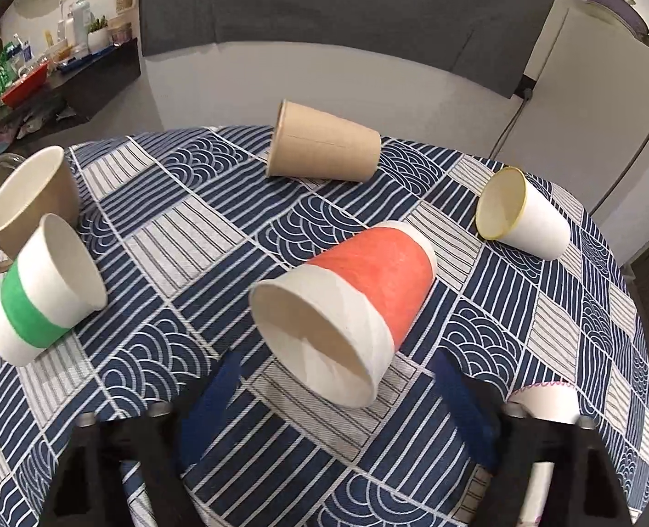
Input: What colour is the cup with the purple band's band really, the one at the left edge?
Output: Green
Input: Figure out the depth difference between the blue patterned cloth located at (x=198, y=235) and the closer orange-and-white paper cup located at (x=350, y=308)
Output: 9.5 cm
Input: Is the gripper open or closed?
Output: The gripper is open.
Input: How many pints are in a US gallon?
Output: There are eight pints in a US gallon.
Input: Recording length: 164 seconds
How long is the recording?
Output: 164 seconds
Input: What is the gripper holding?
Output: It isn't holding anything.
Input: How much farther than the yellow-rimmed white cup located at (x=520, y=216) is the spot at pixel (x=512, y=249) from the camera?
Output: 5.4 cm
